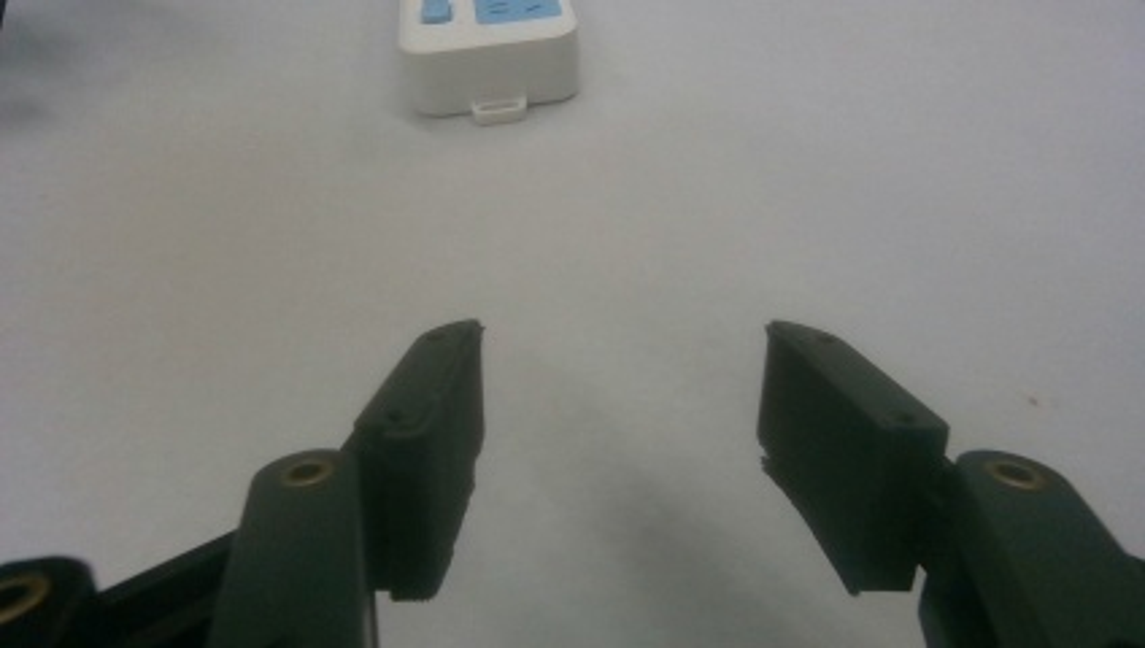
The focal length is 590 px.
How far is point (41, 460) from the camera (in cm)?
15.1
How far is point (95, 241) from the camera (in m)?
0.203
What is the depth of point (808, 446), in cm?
8.4
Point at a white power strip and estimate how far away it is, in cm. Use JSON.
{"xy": [487, 47], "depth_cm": 22.4}
